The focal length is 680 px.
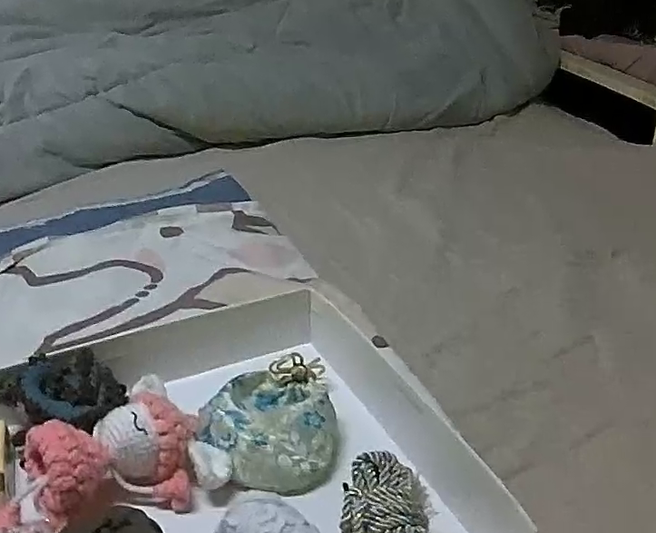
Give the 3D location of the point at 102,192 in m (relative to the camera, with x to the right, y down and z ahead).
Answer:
(-0.270, -0.096, 0.790)

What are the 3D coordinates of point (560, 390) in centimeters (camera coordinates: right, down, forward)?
(19.4, 9.5, 52.8)

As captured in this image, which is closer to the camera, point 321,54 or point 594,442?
point 594,442

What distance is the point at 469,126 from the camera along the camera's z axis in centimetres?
105.5

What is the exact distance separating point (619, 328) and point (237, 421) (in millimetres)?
396

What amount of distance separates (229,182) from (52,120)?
0.824 ft

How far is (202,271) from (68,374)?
20.2cm

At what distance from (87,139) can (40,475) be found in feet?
1.873

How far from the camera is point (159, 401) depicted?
0.385 metres

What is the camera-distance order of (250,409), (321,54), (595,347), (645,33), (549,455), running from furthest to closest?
(645,33) > (321,54) > (595,347) > (549,455) > (250,409)

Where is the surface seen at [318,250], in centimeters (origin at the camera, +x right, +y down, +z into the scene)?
(-0.9, -1.7, 69.4)

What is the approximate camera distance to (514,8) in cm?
107.5

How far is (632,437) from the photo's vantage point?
1.578 ft

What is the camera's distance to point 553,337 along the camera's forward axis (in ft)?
1.931

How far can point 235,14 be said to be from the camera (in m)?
1.063

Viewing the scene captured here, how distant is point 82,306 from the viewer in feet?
1.852

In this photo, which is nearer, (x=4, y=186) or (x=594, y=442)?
(x=594, y=442)

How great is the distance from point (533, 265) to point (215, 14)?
2.246 feet

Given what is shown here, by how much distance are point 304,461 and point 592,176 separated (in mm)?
685

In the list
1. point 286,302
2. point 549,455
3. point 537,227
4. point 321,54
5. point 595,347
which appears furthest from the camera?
point 321,54

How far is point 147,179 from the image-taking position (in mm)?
827

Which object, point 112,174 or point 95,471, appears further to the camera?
point 112,174

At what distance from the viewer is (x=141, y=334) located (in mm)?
462
